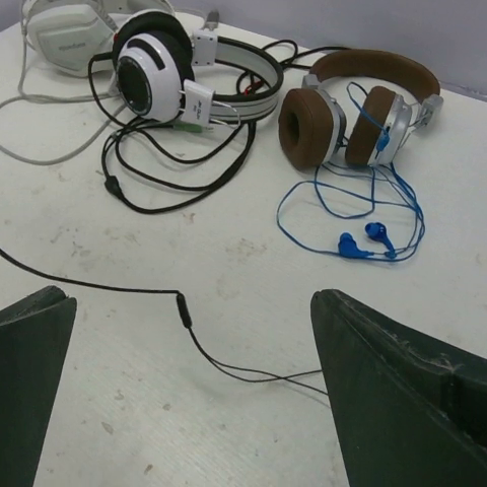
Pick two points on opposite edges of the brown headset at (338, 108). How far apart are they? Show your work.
Real size: about 17.8 cm
Edge pixels: (280, 113), (442, 100)
Size in the image = sqrt((442 - 280)^2 + (113 - 100)^2) = 163 px
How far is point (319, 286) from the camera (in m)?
0.38
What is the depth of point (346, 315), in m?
0.12
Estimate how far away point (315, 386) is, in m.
0.33
